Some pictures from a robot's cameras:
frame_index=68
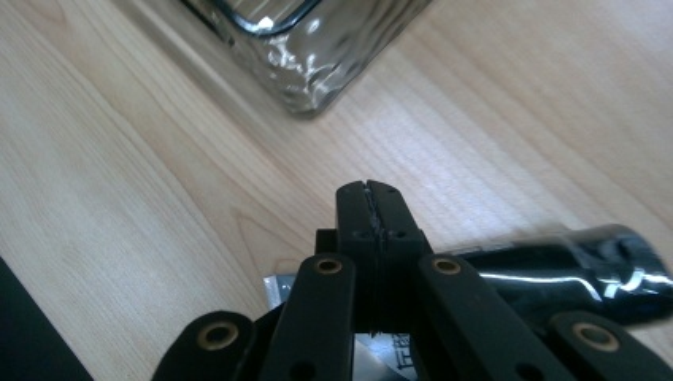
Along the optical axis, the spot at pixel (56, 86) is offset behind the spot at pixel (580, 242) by fifty-nine millimetres.
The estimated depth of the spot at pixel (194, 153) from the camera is one hundred sixty-nine millimetres.
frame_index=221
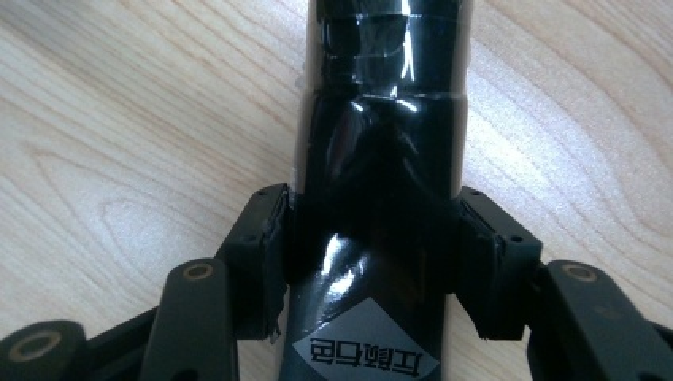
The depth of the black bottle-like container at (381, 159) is seventy millimetres.
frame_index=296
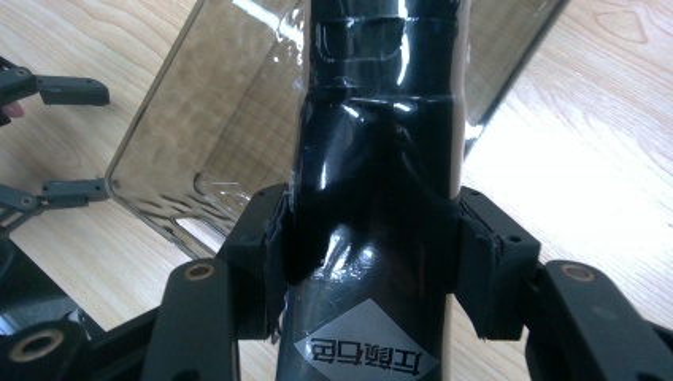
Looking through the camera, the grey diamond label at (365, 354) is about seventy-five millimetres away.
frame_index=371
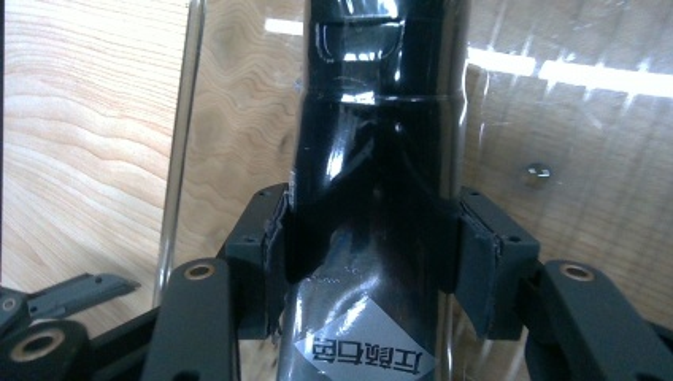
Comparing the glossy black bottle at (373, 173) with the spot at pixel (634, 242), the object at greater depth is the spot at pixel (634, 242).
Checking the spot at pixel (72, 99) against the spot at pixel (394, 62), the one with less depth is the spot at pixel (394, 62).
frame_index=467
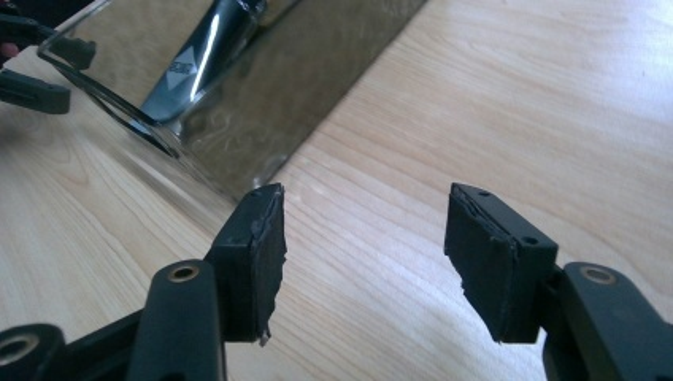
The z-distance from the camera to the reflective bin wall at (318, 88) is two hundred twelve millimetres.
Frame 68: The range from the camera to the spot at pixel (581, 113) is one hundred fifty-eight millimetres.
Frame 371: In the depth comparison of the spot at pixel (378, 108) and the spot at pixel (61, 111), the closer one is the spot at pixel (378, 108).
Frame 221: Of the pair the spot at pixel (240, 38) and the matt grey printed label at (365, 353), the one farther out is the spot at pixel (240, 38).
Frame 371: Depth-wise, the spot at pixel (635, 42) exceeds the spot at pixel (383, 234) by twenty-two millimetres.
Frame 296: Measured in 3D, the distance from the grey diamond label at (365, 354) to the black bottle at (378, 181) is thirty-eight millimetres.
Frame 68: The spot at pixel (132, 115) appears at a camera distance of one hundred seventy-three millimetres.
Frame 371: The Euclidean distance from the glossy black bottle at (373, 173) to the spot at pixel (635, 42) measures ninety millimetres.
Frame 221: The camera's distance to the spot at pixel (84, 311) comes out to one hundred nineteen millimetres.
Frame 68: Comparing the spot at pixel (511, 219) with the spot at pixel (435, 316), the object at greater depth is the spot at pixel (511, 219).
